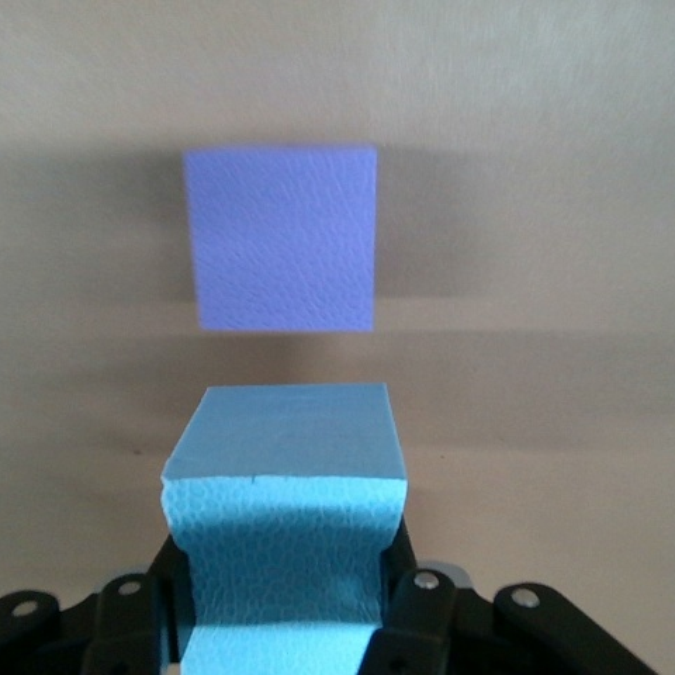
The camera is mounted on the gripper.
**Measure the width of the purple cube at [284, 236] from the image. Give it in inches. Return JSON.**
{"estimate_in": 2.5}

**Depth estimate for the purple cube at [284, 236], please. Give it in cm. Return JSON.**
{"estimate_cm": 18.5}

